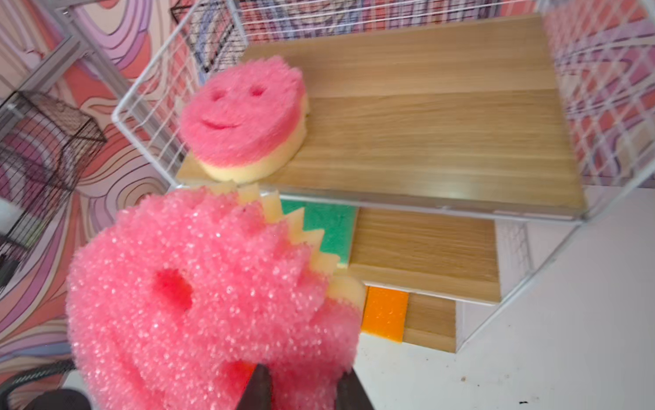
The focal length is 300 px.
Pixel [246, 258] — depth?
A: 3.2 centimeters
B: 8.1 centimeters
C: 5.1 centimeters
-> B: 8.1 centimeters
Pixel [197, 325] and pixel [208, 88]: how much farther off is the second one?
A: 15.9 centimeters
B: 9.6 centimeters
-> A: 15.9 centimeters
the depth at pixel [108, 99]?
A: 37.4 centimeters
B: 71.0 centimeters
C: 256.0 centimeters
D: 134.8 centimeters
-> B: 71.0 centimeters
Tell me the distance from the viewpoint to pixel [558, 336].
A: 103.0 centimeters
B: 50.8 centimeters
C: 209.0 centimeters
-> B: 50.8 centimeters
